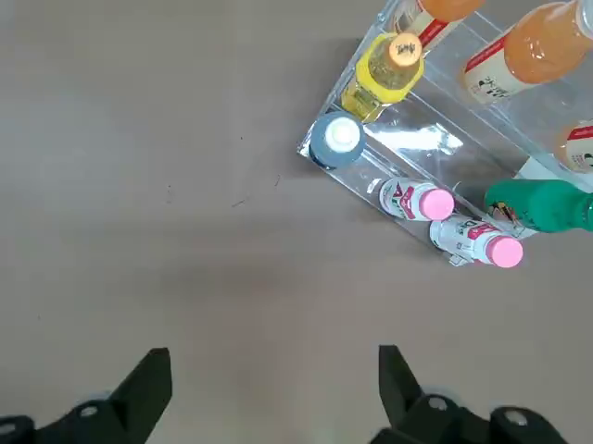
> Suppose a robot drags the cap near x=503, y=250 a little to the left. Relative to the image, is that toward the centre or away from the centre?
toward the centre
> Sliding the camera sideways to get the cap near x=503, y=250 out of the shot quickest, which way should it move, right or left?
left
